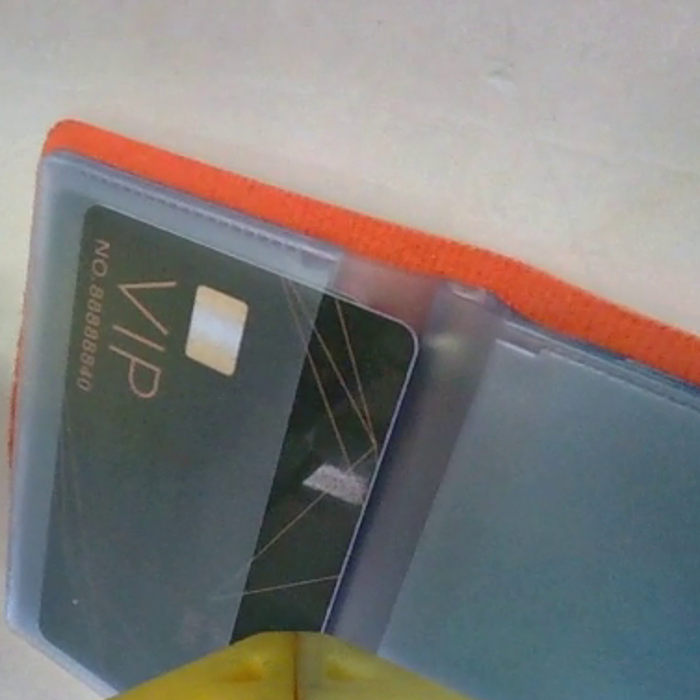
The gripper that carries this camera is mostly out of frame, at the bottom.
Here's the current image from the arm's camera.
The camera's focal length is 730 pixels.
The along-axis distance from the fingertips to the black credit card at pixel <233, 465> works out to 3cm.
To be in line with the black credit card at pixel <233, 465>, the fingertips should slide 1cm to the left.
